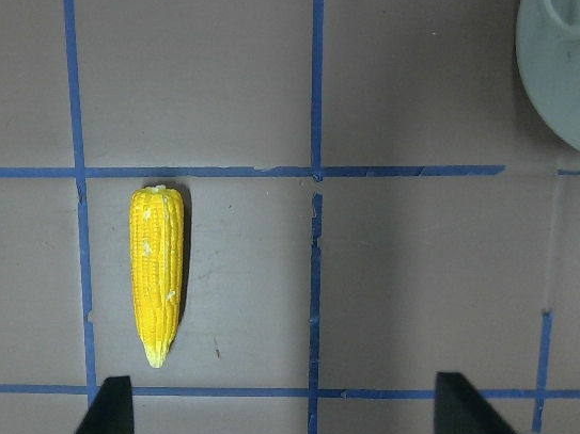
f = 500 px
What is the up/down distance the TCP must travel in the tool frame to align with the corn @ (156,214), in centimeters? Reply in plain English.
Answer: In end-effector coordinates, the vertical delta from the gripper's pointing axis to the corn is 1.7 cm up.
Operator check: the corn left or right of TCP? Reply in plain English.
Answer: Aligning the TCP with the corn requires a shift to the left.
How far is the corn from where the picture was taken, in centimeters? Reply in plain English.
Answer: From where the picture was taken, the corn is about 46.7 cm away.
